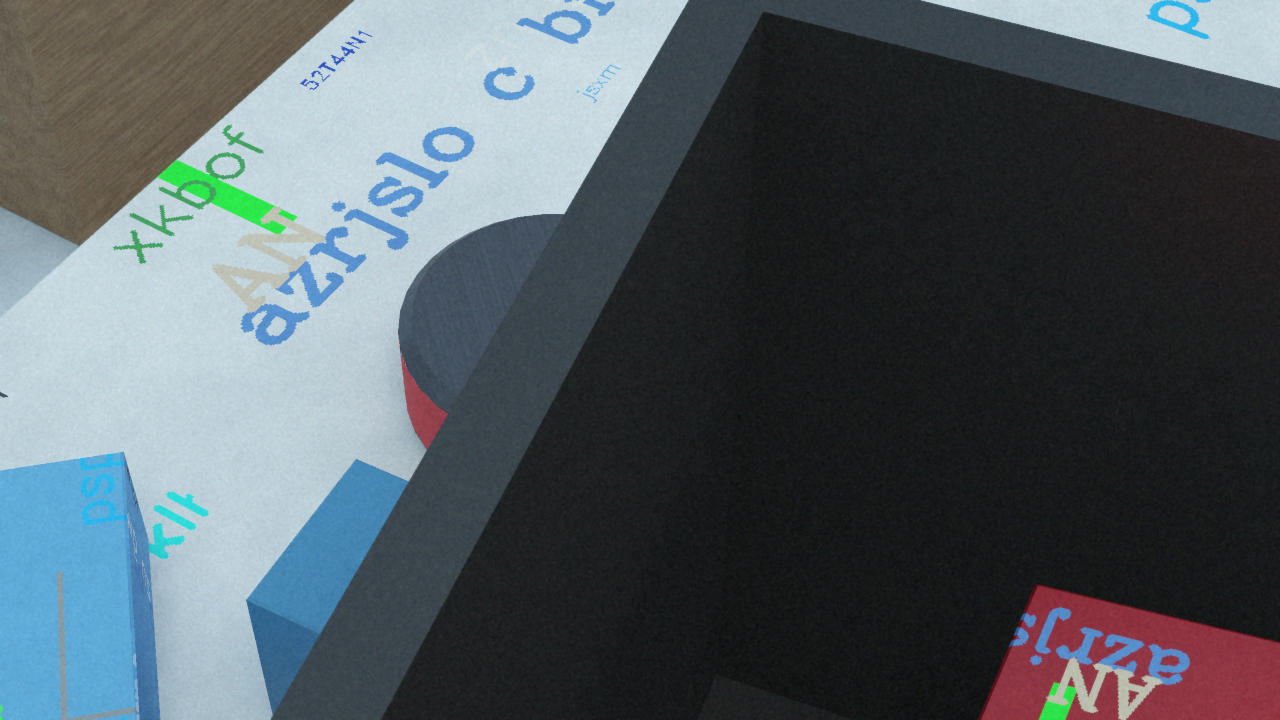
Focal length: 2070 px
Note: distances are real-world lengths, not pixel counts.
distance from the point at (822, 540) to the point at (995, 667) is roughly 5.3 cm
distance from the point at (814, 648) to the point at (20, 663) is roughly 19.0 cm
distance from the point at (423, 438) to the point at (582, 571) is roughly 22.5 cm
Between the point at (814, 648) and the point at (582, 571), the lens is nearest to the point at (582, 571).
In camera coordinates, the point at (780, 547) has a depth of 48.2 cm.
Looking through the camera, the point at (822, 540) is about 47.4 cm away.
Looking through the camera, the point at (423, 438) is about 57.6 cm away.
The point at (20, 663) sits 48.9 cm from the camera.
